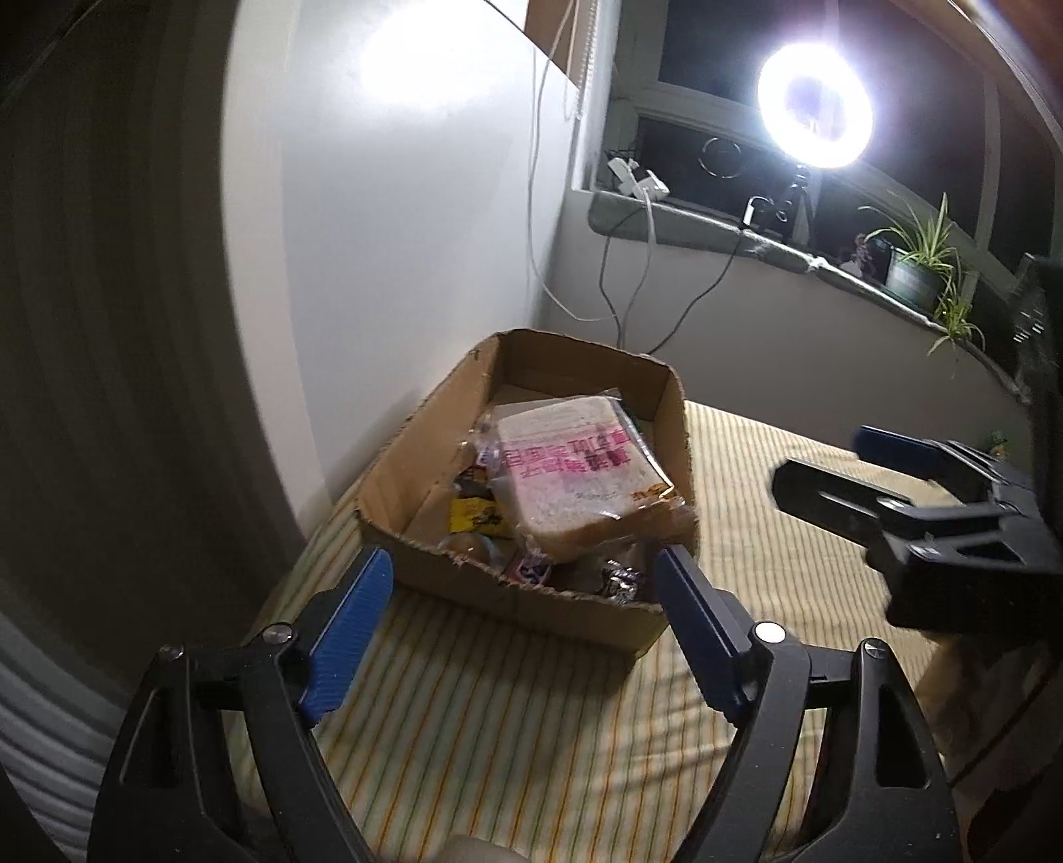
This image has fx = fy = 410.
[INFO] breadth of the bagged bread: 9 cm
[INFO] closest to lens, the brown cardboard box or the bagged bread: the bagged bread
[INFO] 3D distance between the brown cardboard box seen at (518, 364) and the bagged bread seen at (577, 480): 21 cm
